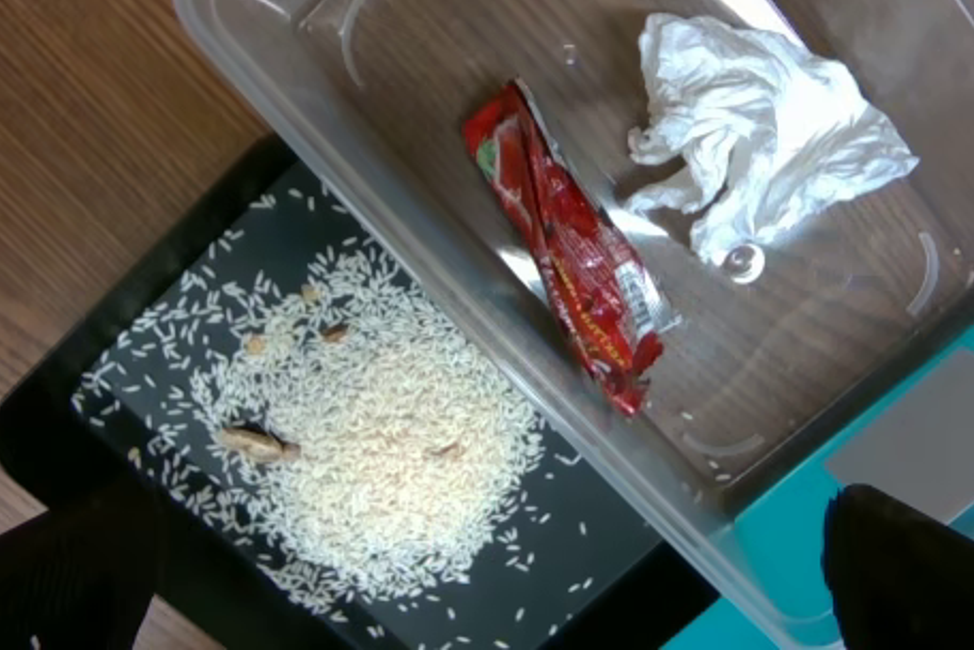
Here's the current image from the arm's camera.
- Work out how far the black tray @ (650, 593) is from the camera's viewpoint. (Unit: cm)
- Around 33.4 cm.
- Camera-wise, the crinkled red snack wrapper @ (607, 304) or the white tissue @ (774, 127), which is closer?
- The white tissue.
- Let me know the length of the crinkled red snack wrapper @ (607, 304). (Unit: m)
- Around 0.130 m.
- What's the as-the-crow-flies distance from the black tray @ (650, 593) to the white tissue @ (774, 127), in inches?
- Around 8.9 in.
